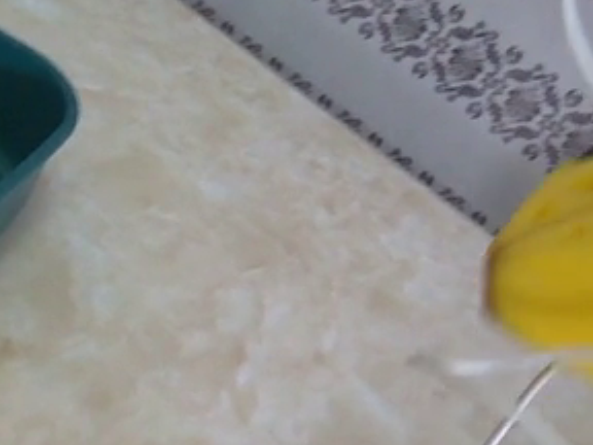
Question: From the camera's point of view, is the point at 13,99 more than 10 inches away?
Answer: Yes.

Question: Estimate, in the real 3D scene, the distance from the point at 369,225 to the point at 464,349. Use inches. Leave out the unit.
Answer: 4.4

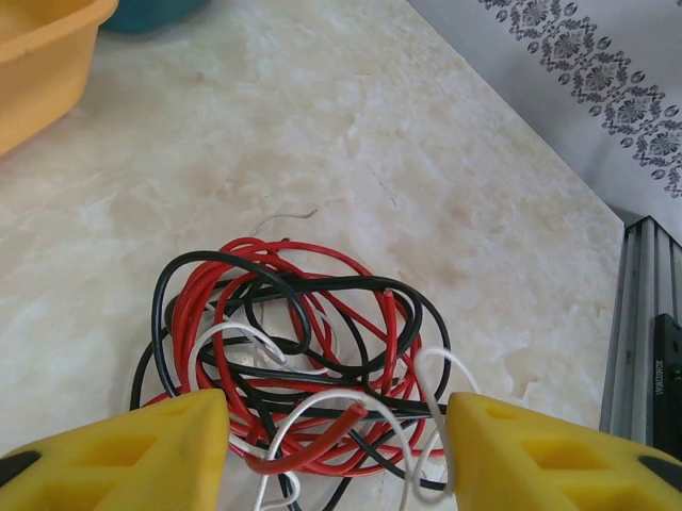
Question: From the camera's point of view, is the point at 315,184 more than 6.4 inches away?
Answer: Yes.

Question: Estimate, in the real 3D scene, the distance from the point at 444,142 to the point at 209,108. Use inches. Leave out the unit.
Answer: 8.8

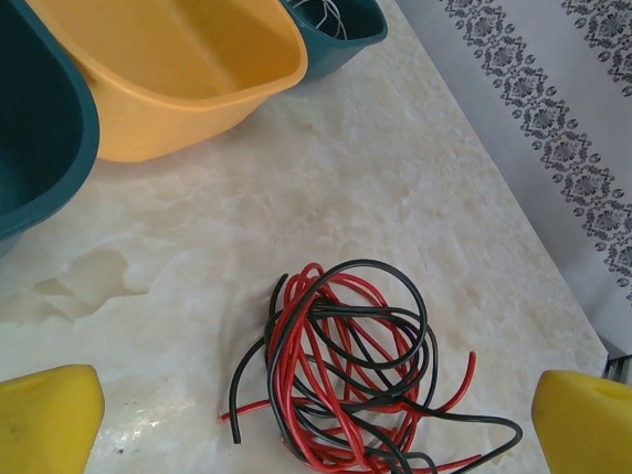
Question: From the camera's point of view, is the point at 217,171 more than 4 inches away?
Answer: Yes.

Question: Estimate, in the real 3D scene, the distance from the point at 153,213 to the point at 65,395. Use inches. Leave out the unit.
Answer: 6.0

